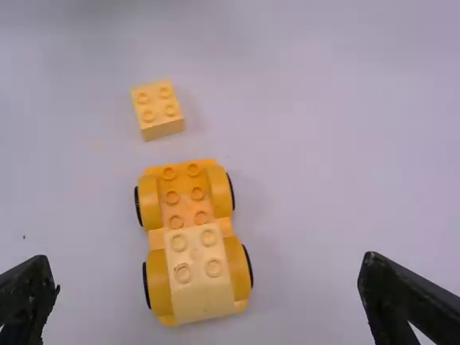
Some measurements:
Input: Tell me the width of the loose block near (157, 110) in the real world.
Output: 0.032 m
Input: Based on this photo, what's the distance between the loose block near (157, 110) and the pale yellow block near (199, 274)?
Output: 0.118 m
